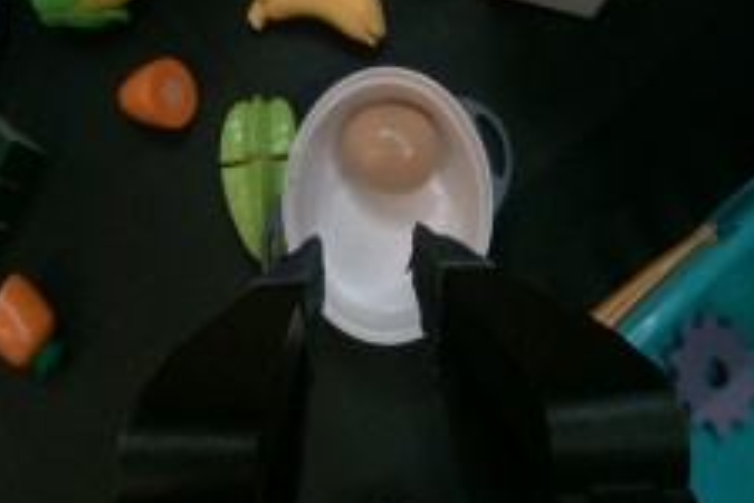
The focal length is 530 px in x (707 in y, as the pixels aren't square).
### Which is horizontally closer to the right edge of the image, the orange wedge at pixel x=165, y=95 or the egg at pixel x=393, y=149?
the egg

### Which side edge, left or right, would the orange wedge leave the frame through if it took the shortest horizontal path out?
left

